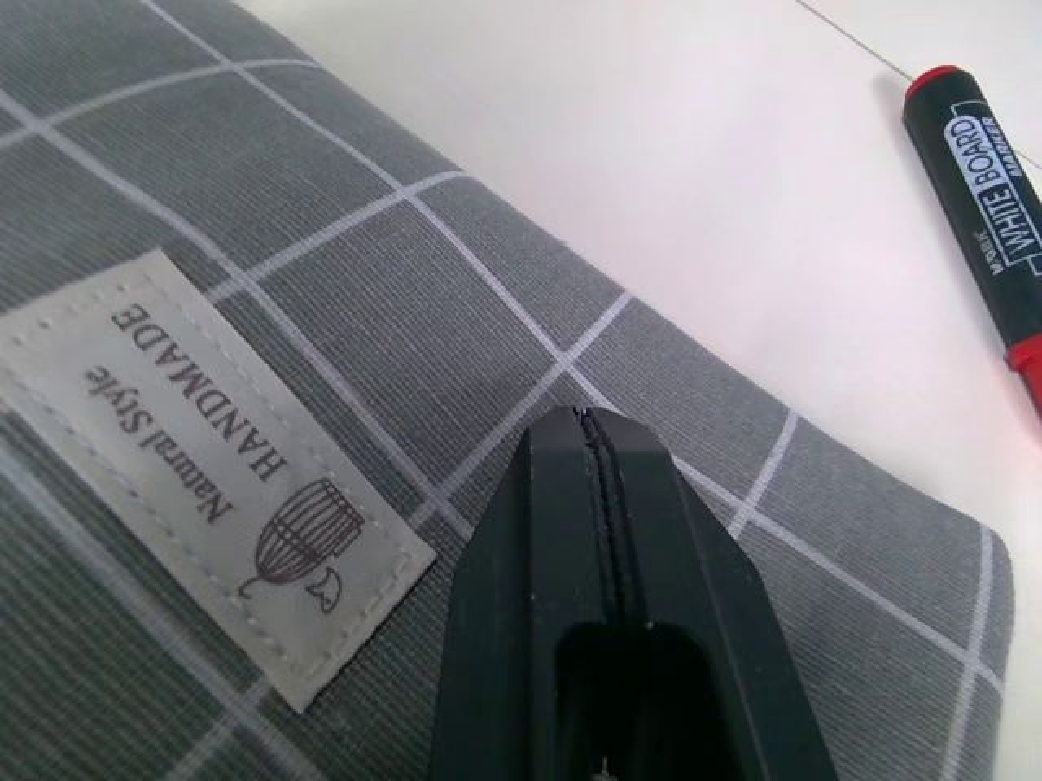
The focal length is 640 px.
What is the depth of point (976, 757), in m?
0.093
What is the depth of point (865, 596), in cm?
10.3
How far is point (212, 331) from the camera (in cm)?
9.0
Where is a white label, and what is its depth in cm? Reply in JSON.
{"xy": [214, 472], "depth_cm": 8.1}
